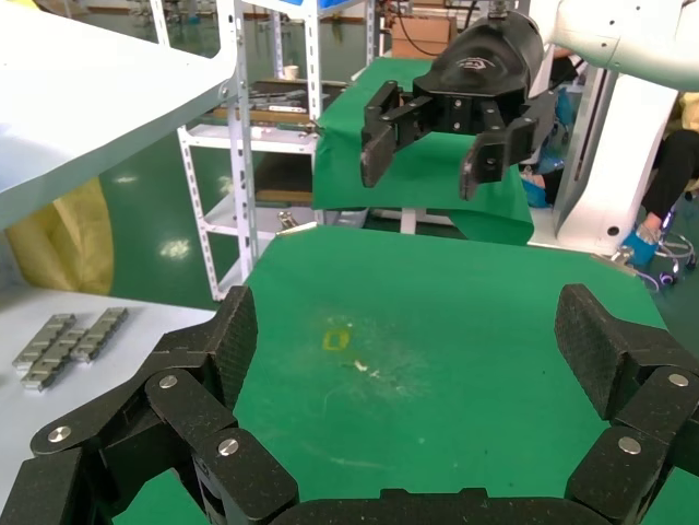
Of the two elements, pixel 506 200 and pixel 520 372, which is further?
pixel 506 200

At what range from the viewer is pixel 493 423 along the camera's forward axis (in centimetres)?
49.7

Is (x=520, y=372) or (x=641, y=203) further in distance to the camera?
(x=641, y=203)

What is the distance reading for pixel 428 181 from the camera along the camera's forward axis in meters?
1.41

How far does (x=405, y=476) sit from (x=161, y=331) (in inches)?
18.93

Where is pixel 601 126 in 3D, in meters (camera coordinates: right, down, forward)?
(0.956, -0.517, 1.756)

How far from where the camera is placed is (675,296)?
7.065 feet

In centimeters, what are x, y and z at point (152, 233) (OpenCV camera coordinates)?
(-95.5, -14.1, 235.1)

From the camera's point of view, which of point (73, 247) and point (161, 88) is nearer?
point (161, 88)

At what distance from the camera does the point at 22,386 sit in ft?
2.18

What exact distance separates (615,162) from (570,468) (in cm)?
164.9

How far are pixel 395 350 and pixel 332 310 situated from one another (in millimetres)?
112

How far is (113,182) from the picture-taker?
281.3 centimetres

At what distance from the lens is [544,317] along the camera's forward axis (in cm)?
64.7

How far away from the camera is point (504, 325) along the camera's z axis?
630mm

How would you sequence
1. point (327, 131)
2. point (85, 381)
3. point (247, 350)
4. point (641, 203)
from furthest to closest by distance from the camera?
point (641, 203)
point (327, 131)
point (85, 381)
point (247, 350)

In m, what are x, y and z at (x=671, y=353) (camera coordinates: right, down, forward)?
(0.079, 0.022, 0.112)

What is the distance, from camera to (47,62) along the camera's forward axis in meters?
0.51

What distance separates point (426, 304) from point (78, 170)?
455 mm

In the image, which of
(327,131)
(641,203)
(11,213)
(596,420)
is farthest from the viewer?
(641,203)

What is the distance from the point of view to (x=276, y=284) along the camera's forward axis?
69.3cm

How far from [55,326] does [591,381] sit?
0.81 m

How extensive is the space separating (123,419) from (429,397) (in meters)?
0.46
